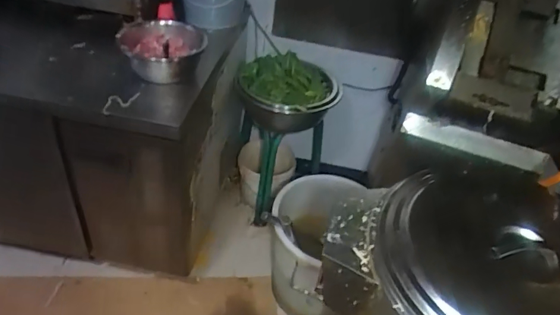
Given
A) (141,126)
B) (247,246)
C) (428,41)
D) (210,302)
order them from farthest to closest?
(247,246), (210,302), (428,41), (141,126)

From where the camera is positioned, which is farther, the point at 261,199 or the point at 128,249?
the point at 261,199

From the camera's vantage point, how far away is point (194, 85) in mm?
1207

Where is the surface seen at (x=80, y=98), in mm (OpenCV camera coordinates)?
(-501, -147, 1120)

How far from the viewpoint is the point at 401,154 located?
140.6 cm

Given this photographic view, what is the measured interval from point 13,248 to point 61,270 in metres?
0.191

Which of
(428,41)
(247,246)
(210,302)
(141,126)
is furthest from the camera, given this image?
(247,246)

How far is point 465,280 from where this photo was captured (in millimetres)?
848

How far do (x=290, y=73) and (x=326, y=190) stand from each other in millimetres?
434

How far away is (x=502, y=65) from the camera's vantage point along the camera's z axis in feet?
3.517

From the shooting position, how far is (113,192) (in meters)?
1.430

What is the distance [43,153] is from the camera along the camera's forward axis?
130.7cm

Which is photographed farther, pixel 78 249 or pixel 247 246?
pixel 247 246

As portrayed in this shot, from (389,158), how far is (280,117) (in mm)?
393

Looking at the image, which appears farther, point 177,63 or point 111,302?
point 111,302

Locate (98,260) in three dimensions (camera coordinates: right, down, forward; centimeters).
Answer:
(-66.9, 37.8, 164.2)

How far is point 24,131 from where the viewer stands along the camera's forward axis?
48.58 inches

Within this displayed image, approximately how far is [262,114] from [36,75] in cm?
67.5

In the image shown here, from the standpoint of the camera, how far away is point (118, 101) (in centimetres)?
112.8

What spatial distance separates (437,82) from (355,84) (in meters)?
0.775

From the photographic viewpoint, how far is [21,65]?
48.49 inches

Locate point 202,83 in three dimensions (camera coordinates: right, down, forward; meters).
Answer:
(-0.213, -0.203, 1.223)

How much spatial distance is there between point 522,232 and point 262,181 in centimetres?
126.3
